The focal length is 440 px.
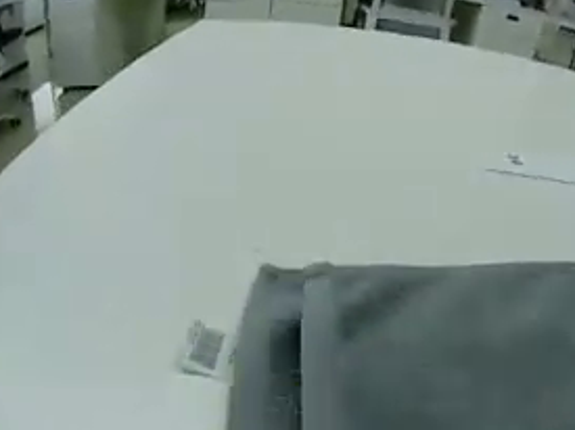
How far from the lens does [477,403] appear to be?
177 mm

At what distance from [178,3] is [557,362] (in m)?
4.533

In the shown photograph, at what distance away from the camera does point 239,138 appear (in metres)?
0.403

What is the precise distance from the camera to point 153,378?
19.4cm

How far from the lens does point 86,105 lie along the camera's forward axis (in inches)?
19.21

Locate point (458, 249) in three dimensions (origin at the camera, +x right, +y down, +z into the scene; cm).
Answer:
(11.2, 2.2, 27.5)

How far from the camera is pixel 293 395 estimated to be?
0.610 feet

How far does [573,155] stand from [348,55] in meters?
0.388

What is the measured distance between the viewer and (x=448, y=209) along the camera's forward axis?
1.029ft

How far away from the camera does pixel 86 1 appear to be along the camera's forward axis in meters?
2.568

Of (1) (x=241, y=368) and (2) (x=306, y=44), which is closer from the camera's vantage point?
(1) (x=241, y=368)

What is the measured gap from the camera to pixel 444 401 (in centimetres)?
18.0

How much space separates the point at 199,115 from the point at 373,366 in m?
0.331

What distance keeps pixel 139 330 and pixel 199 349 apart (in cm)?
3.7

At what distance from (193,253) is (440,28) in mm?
2505

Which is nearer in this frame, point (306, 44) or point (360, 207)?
point (360, 207)

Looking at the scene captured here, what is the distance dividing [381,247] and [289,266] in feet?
0.200

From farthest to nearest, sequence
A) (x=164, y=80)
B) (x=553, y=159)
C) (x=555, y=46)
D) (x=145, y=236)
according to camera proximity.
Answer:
1. (x=555, y=46)
2. (x=164, y=80)
3. (x=553, y=159)
4. (x=145, y=236)

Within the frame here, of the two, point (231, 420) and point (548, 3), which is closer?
point (231, 420)

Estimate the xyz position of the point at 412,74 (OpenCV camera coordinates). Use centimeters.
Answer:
(17.4, -21.1, 61.2)

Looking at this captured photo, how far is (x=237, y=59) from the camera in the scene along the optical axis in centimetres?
62.8

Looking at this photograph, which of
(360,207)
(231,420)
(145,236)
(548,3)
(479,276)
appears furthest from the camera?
(548,3)

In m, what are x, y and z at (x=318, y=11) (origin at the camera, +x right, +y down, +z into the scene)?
(0.114, -1.181, 2.396)
